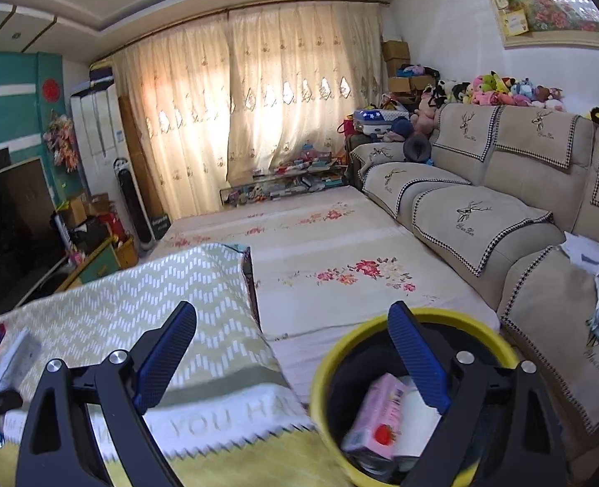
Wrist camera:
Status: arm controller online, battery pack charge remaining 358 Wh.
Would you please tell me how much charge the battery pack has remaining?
The battery pack has 358 Wh of charge remaining.
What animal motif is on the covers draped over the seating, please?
A deer with antlers
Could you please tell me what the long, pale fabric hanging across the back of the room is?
A pair of curtains
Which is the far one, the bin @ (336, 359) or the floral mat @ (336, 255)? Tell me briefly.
That's the floral mat.
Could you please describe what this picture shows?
A living room with a sofa, a large flower-patterned surface, drawn curtains and a yellow-rimmed bin, seen past two dark gripper fingers on each side.
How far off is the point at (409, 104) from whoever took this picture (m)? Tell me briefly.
It's roughly 2.08 m from the lens.
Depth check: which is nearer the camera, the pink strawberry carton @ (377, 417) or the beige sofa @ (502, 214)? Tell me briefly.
The pink strawberry carton is nearer.
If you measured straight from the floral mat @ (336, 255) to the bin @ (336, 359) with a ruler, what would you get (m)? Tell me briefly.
I get 1.10 m.
